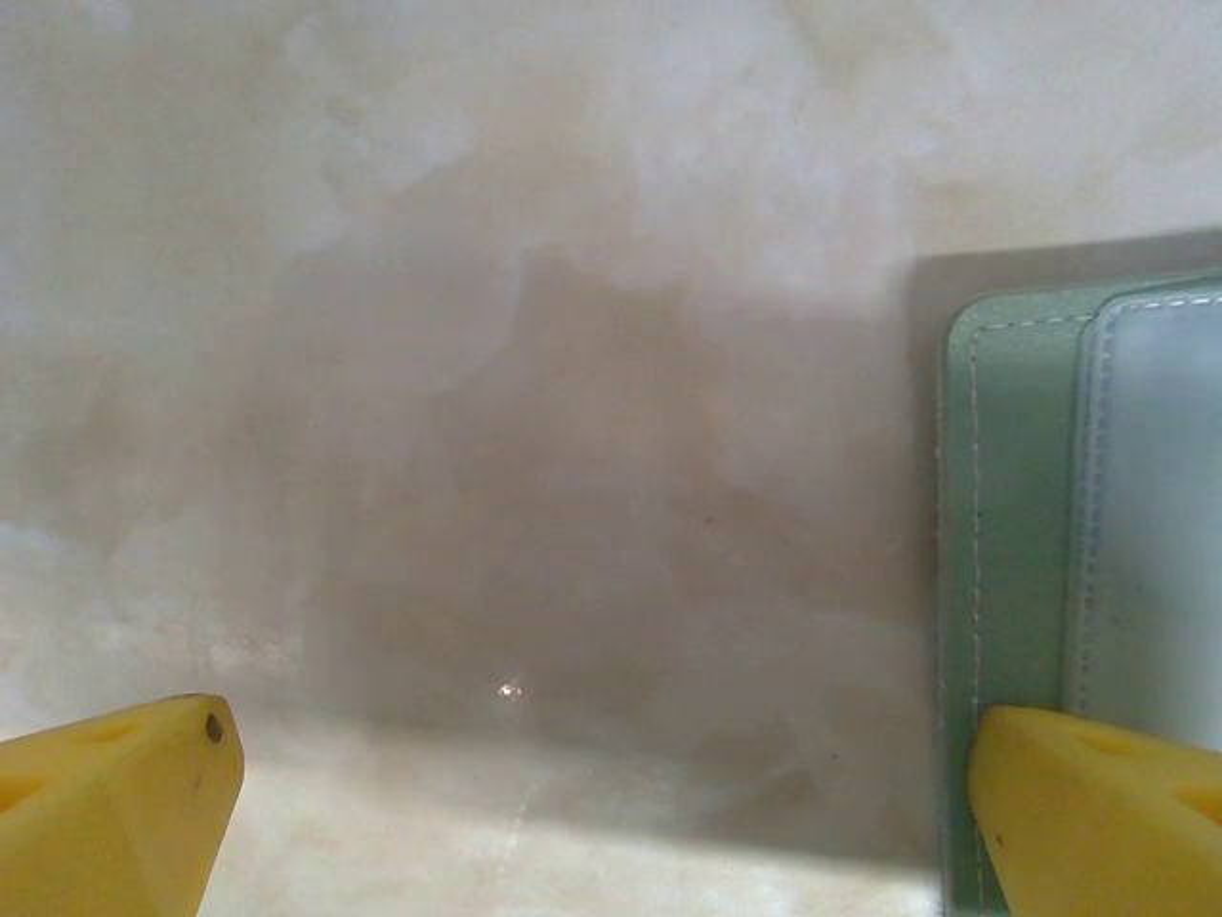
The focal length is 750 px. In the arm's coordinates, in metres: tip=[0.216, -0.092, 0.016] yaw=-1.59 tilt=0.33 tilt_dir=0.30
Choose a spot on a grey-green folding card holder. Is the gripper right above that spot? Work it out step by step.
Grey-green folding card holder: at (1033, 554)
Spot straight below the gripper: (611, 707)
Offset right in the image ≈ 0.052 m
Offset up in the image ≈ 0.024 m
Image right, in the arm's axes = (cos(yaw), sin(yaw)) = (cos(-1.59), sin(-1.59)) = (-0.019, -1.000)
Image up, in the arm's axes = (-sin(yaw), cos(yaw)) = (1.000, -0.019)
Move = offset right · image right + offset up · image up = 0.052 · (-0.019, -1.000) + 0.024 · (1.000, -0.019) = (0.023, -0.052) m
Target = tip + move = (0.216, -0.092) + (0.023, -0.052) = (0.239, -0.144) m
Distance to move = √(0.023² + (-0.052)²) = 0.057 m
Lined up (within 0.02 m)? 0.057 ≥ 0.02, so no
